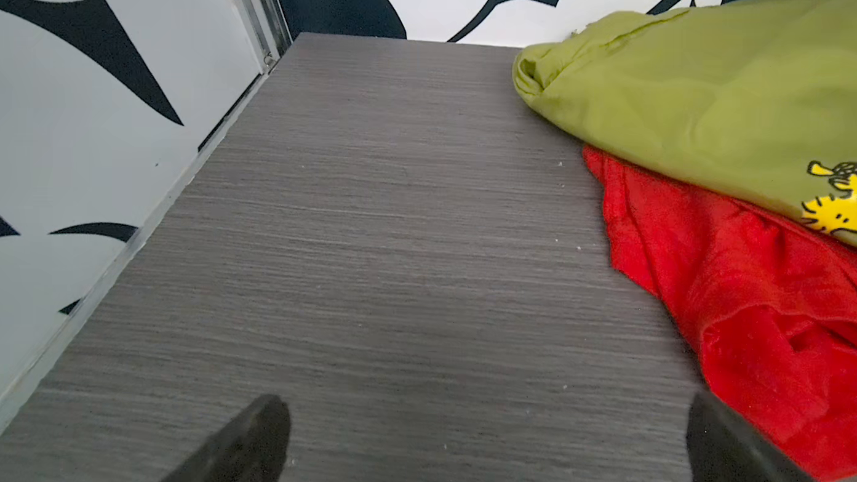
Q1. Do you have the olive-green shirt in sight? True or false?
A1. true

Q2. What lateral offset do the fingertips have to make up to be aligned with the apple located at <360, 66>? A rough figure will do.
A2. The camera can't see the apple from here.

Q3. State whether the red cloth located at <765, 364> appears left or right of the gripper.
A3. right

